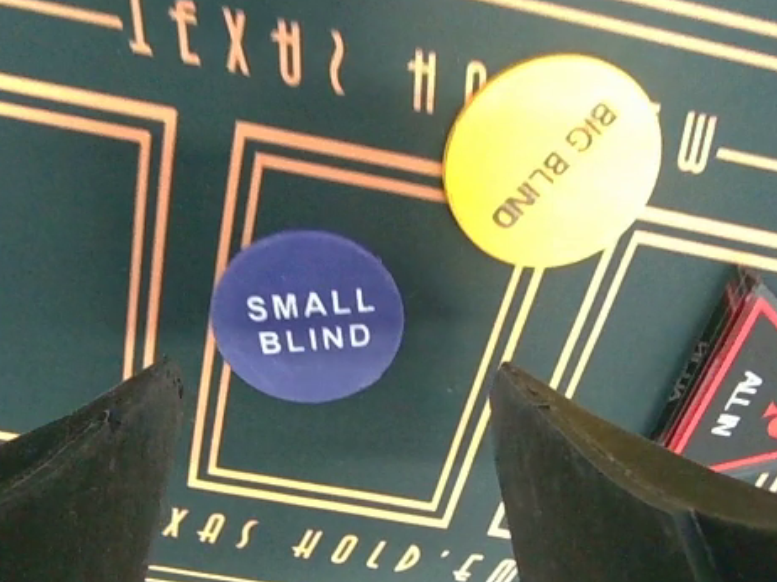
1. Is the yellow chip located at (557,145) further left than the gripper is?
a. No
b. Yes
a
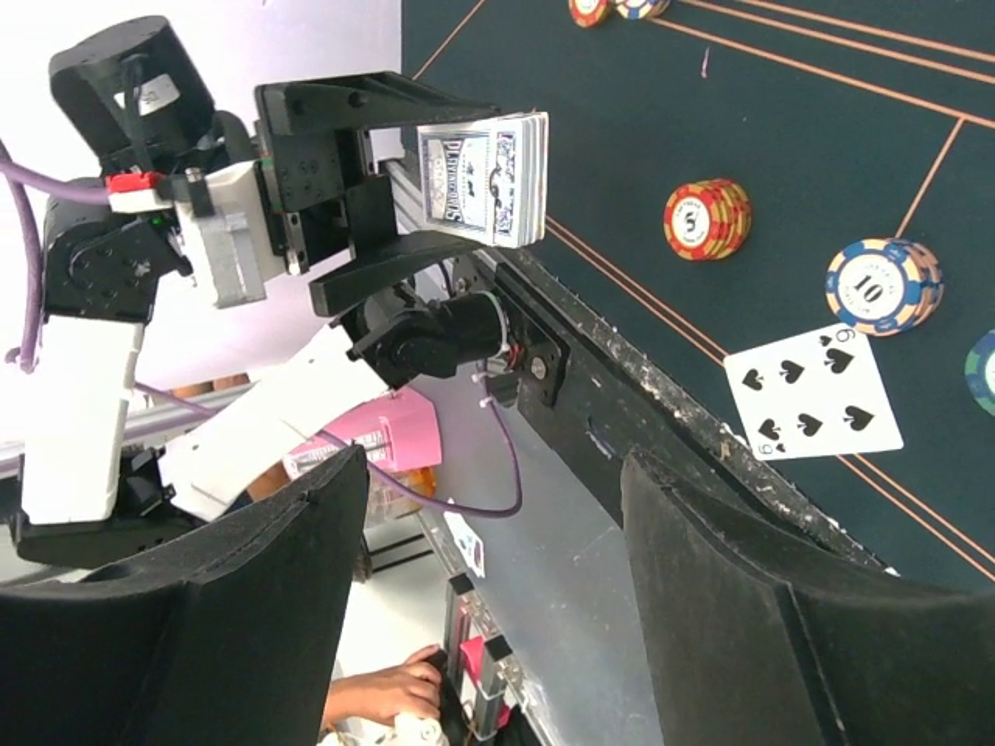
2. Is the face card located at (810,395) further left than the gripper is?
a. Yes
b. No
b
